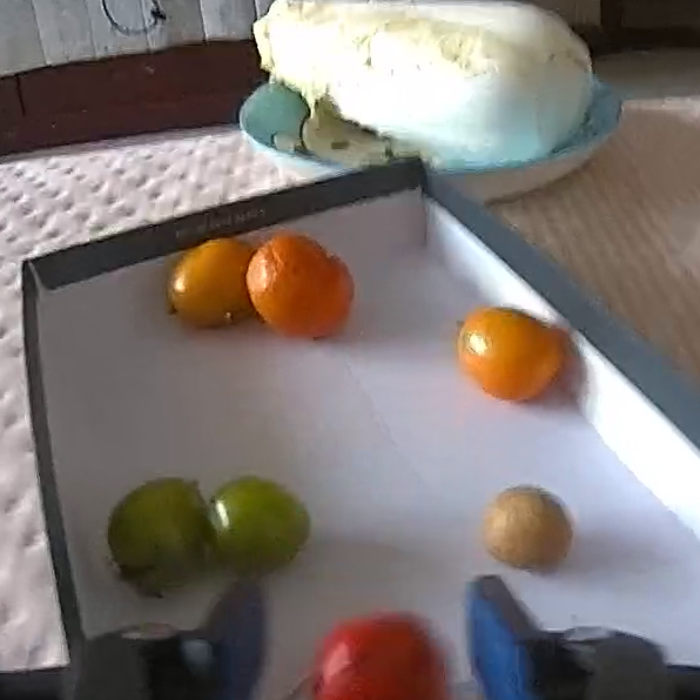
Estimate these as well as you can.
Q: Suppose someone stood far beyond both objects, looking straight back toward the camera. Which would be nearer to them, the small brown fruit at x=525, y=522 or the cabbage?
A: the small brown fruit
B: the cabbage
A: B
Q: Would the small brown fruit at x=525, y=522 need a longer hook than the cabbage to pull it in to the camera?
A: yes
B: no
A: B
